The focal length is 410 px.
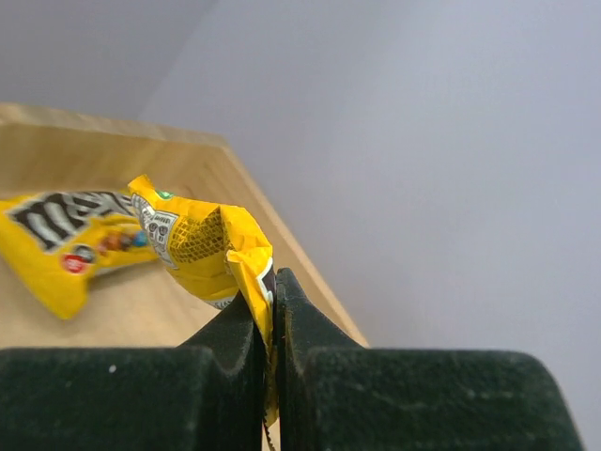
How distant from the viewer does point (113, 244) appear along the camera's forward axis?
217 millimetres

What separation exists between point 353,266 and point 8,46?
0.382 m

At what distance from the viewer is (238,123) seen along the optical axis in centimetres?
43.3

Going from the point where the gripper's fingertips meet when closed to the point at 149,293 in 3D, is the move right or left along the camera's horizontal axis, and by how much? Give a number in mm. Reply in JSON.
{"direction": "left", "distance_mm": 82}

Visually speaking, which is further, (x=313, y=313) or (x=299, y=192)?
(x=299, y=192)

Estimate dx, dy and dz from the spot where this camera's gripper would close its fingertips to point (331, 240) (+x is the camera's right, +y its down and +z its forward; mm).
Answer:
(39, -4, 231)

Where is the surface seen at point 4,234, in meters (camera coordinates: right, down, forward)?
(-0.134, 0.004, 0.175)

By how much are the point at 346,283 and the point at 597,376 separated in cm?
19.0

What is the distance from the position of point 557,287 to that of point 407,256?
0.107 m

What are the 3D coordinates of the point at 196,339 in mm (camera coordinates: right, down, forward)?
(-21, 23, 80)

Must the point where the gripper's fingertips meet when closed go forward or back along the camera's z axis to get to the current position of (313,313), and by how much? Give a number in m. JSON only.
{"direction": "back", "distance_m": 0.051}

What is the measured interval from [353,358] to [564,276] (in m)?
0.318

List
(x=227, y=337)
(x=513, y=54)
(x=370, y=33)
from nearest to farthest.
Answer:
(x=227, y=337) < (x=513, y=54) < (x=370, y=33)

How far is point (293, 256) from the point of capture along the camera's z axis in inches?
11.82

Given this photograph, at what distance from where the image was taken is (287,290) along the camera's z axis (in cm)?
11.4

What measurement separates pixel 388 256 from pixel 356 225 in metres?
0.039

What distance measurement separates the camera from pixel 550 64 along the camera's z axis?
0.297m

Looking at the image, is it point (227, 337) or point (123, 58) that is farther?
point (123, 58)

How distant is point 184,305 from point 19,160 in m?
0.125

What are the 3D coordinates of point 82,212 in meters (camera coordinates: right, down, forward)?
(-0.116, -0.007, 0.210)

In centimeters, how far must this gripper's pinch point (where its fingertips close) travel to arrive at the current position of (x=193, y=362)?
11.6

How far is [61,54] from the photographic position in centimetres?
40.2

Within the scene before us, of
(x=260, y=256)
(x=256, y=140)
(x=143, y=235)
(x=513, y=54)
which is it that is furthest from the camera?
(x=256, y=140)

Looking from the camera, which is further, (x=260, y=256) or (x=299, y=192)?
(x=299, y=192)

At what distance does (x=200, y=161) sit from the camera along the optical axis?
322mm

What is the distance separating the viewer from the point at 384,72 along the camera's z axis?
356 millimetres

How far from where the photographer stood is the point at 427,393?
3.2 cm
